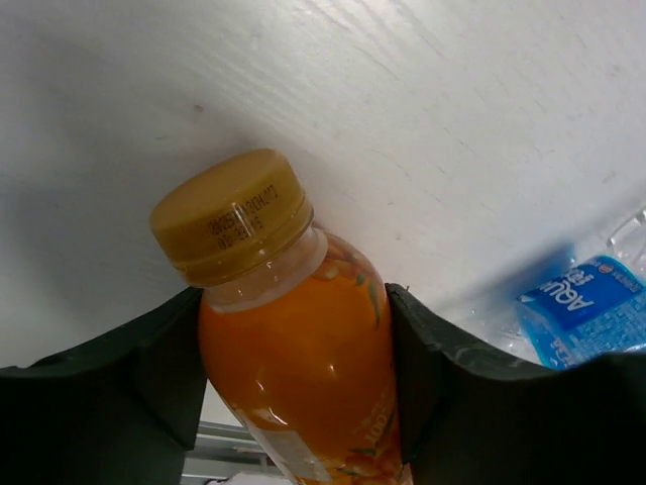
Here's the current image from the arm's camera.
Under 20 millimeters from my fingertips to the orange bottle? (Y/N)
=> N
Please report the left/right offset of the blue label from the gripper. In mm, please. Roughly is fine. Reply in plain English.
=> For the fingers to line up with the blue label, the hand should shift 115 millimeters to the right.
What distance separates the blue label from the camera? In mm, please. Roughly is fine. Reply in plain English.
=> Seen from the camera, the blue label lies at a depth of 160 millimeters.
